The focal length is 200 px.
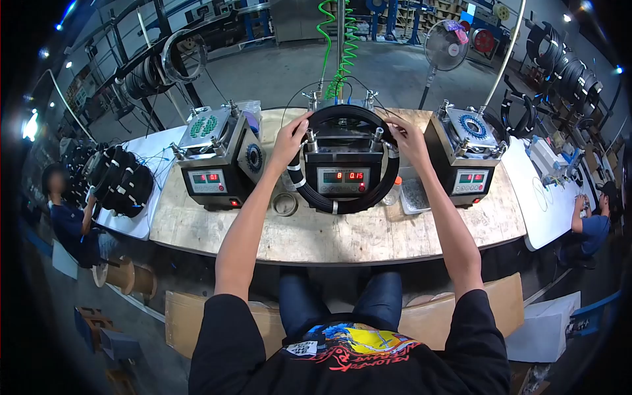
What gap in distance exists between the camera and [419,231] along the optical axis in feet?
2.114

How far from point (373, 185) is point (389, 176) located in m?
0.056

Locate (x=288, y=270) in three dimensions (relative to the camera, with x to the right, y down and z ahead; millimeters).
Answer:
(-164, 344, 748)

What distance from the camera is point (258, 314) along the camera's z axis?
2.094 ft

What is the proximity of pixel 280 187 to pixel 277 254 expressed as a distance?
0.836ft

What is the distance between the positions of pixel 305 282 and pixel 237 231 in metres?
0.423

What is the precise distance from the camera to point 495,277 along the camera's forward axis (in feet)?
4.244

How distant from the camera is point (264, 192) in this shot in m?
0.414

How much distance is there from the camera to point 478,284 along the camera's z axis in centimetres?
25.8

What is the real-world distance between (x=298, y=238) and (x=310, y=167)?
245 millimetres

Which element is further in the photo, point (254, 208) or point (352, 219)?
point (352, 219)

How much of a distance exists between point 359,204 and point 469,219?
1.540 feet

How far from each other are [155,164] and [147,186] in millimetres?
168

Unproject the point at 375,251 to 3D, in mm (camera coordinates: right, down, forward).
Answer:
(149, 219, 620)

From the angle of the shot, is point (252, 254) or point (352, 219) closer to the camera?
point (252, 254)

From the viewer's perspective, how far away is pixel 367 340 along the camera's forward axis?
0.309m

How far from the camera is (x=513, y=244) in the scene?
3.817 ft

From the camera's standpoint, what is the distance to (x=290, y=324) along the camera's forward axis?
53.3cm

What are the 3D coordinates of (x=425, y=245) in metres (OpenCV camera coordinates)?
(0.328, 0.210, 0.618)

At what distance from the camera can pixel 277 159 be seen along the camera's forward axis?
0.441 meters
